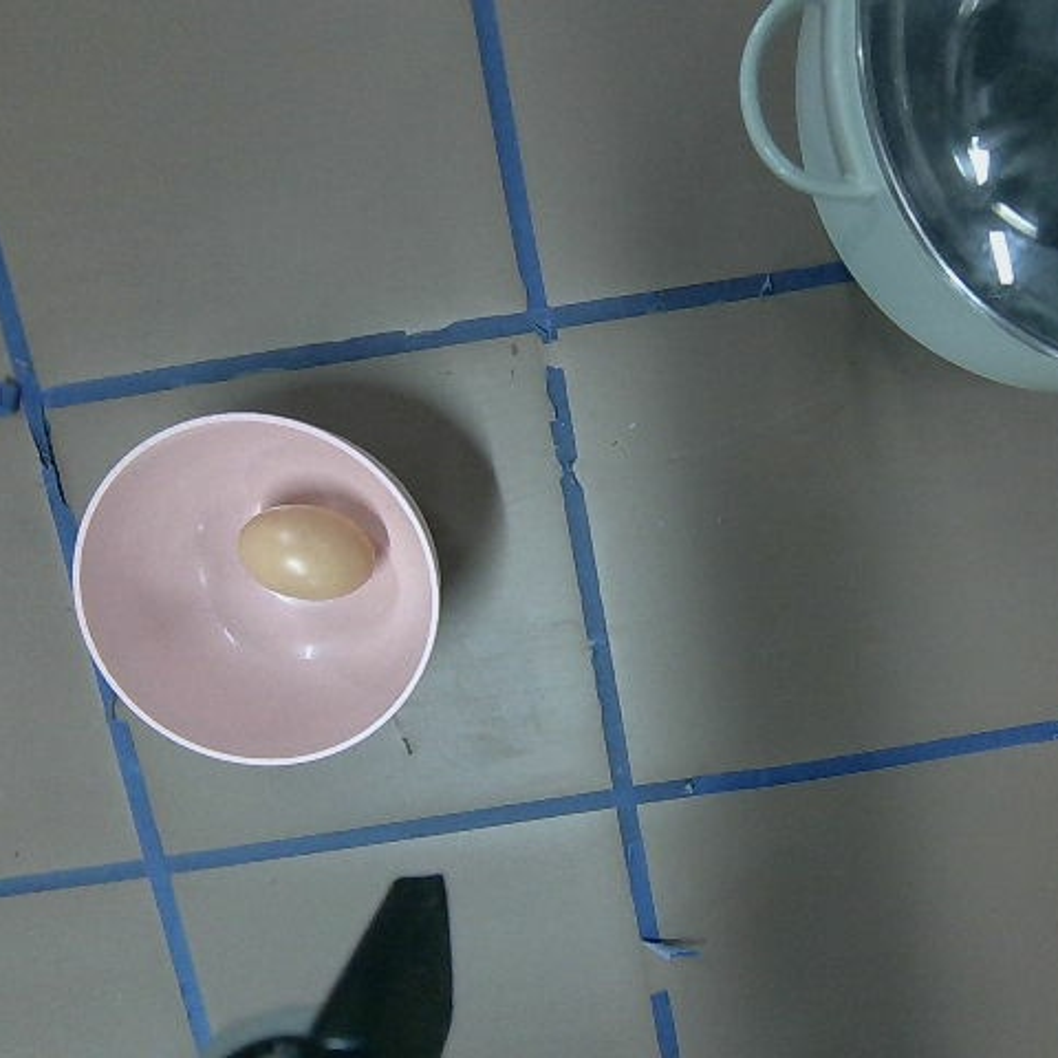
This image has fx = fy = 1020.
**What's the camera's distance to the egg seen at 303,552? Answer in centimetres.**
~45.2 cm

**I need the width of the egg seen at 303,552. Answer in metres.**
~0.042 m

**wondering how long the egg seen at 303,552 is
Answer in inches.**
~2.3 in

